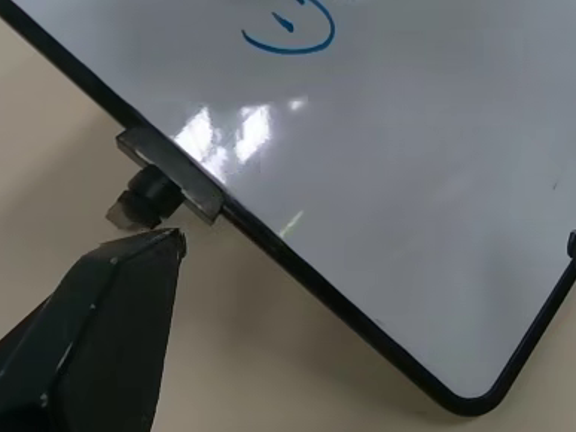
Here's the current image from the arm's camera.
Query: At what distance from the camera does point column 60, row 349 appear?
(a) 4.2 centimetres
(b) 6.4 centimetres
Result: b
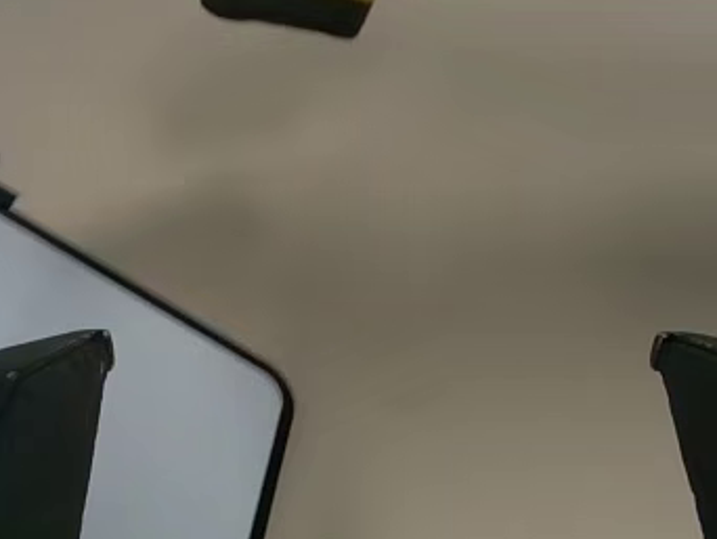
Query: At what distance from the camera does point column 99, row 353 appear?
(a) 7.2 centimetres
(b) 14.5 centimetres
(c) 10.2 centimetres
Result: c
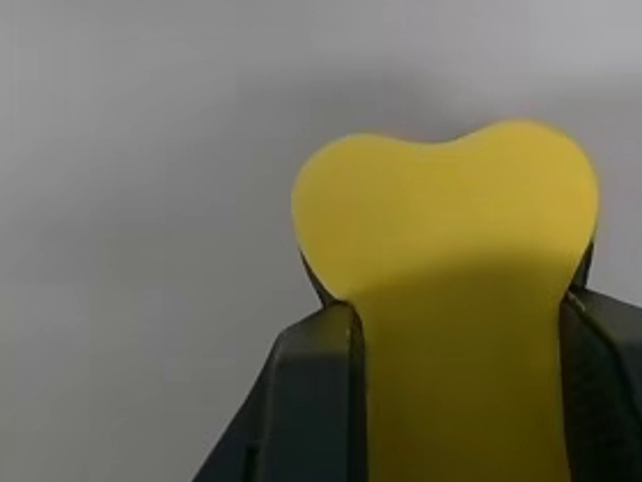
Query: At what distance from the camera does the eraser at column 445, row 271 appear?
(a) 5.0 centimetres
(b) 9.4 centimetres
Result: b
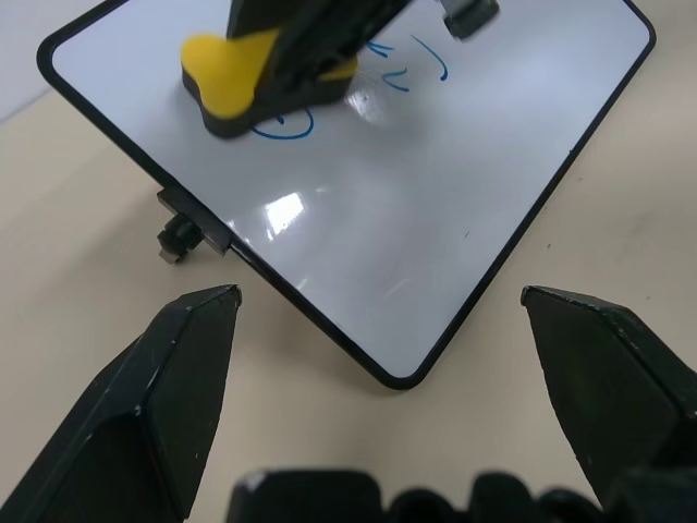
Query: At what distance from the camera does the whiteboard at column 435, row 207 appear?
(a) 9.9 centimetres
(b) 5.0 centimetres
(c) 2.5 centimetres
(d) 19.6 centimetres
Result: d
